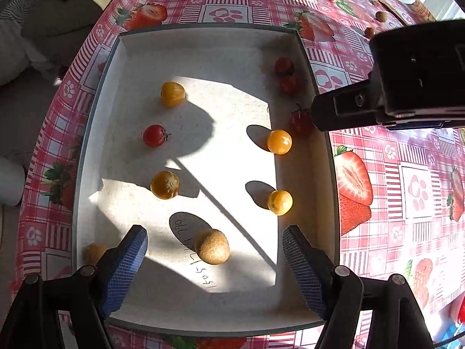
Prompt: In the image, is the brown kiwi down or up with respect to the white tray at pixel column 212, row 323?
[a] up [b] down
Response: a

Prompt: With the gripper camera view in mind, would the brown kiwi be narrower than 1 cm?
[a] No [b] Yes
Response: a

